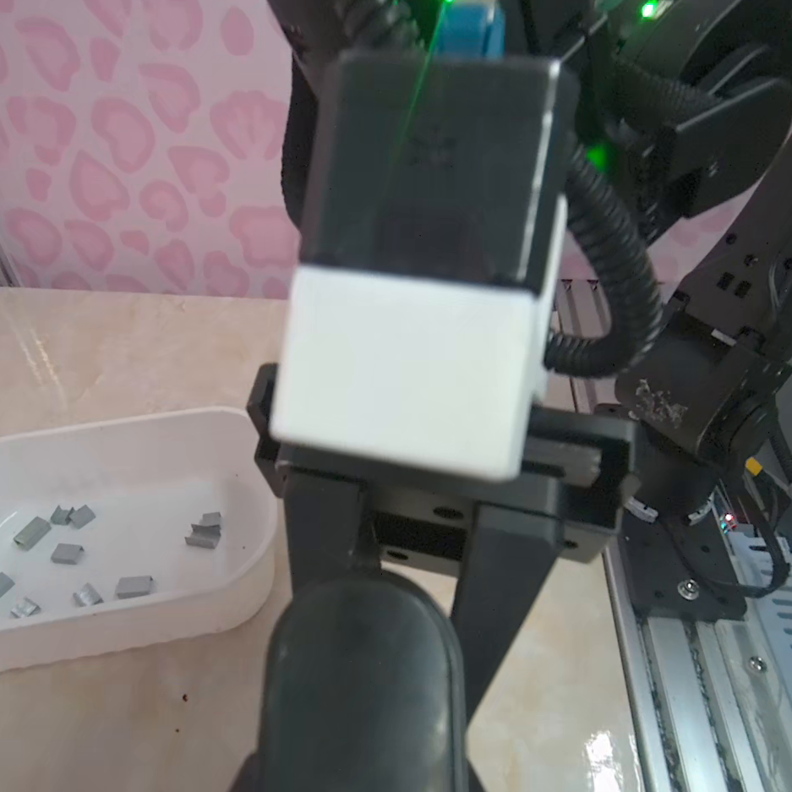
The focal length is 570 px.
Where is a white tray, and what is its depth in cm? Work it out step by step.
Pixel: (157, 470)
Opposite edges: (55, 430), (93, 654)
Size in the image = √((93 - 55)² + (654 - 430)²) = 227 px
Real size ≈ 16.9 cm
Distance from the camera = focal length · real size / size in the image = 570 · 16.9 / 227 = 42.4 cm
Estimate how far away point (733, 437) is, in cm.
34.1
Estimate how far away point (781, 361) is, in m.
0.326
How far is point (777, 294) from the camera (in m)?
0.307
